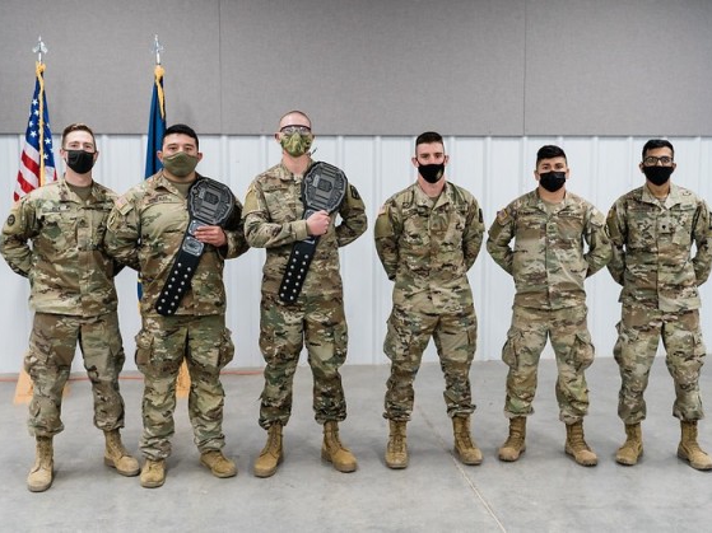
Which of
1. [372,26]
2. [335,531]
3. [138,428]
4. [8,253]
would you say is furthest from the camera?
[372,26]

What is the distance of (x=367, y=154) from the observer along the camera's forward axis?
5.53m

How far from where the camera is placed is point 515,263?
11.7 ft

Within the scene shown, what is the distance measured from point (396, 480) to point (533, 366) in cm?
94

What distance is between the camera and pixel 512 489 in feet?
10.4

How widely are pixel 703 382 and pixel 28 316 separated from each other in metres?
5.44

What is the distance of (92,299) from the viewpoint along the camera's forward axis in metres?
3.26

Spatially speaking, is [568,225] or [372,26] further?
[372,26]

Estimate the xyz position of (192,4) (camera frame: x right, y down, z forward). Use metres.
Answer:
(-1.31, -2.11, 5.24)

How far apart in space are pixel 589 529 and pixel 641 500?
17.3 inches

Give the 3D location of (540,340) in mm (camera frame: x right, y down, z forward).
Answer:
(984, 394, 3456)

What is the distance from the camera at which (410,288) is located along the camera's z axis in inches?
135

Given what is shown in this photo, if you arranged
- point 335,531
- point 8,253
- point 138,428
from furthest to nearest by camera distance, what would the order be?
1. point 138,428
2. point 8,253
3. point 335,531

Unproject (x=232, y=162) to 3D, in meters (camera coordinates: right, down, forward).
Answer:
(-1.03, -0.87, 5.42)

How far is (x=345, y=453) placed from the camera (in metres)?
3.45

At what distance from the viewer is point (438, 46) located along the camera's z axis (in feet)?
18.0

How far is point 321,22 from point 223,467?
3.69m

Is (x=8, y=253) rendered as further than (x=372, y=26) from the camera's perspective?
No

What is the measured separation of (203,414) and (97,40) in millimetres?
3412

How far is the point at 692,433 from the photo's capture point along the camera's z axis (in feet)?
11.4

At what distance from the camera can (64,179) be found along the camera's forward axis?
330 centimetres

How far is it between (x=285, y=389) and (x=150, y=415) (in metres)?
0.68

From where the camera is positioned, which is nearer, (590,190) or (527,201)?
(527,201)
